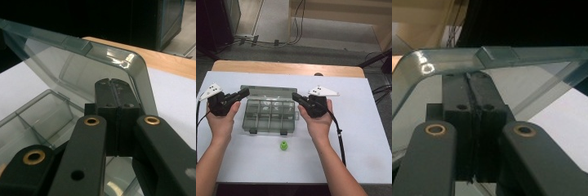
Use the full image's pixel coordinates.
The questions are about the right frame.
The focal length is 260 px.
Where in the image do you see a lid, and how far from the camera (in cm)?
[465, 71], 10.3 cm

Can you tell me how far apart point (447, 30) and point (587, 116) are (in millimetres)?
1628

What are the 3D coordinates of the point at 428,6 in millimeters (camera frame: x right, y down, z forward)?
(-433, -648, 1754)

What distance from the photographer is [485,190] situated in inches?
8.61

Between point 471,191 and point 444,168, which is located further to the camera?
point 471,191

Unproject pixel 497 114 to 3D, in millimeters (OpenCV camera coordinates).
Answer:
(2, 5, 81)

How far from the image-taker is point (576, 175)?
61 mm

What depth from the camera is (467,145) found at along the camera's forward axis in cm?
8.1

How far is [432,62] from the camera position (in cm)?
9.2

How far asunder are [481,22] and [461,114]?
1.550 metres

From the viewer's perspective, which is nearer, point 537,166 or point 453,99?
point 537,166

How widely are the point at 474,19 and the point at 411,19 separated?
469 millimetres

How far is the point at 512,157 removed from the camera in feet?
0.225

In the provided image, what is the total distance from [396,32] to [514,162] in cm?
244.9

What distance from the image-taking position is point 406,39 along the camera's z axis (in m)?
2.172

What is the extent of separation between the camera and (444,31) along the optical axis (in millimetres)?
1960

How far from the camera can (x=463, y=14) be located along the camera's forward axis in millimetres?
1959

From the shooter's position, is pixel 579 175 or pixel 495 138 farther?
pixel 495 138
